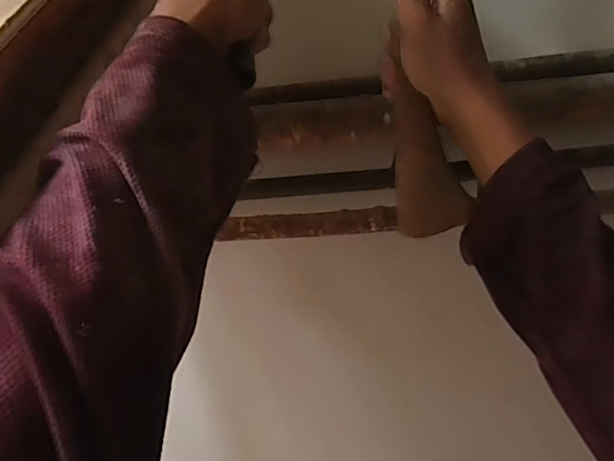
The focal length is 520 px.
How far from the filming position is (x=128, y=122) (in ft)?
0.699

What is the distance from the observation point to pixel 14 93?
0.254 metres

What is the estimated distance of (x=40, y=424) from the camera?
0.530 ft

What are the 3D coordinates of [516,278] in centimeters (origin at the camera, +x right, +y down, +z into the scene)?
(13.3, 2.8, 34.2)

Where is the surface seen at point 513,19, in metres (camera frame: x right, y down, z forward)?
(0.220, -0.228, 0.540)

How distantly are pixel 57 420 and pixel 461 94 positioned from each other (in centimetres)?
29.7

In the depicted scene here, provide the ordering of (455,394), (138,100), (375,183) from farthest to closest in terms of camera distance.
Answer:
(455,394) > (375,183) > (138,100)

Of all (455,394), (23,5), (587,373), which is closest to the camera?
(23,5)

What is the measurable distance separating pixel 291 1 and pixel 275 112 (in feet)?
0.401

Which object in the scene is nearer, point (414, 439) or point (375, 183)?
point (375, 183)

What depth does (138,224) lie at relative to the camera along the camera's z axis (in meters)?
0.209

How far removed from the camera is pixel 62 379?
0.555 feet

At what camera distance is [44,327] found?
0.172 m

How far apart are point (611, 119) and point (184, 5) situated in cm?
36.2

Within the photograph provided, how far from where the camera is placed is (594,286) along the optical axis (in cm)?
32.0

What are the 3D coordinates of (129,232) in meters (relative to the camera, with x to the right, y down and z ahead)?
(-0.070, 0.000, 0.205)

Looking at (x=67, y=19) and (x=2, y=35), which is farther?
(x=67, y=19)

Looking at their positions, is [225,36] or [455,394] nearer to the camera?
[225,36]

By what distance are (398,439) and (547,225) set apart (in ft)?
1.284

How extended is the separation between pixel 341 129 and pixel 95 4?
0.726 ft

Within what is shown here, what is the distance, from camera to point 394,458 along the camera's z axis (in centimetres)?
62.9

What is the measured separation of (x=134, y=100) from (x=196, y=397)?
0.413 m

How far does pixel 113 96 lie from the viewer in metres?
0.226
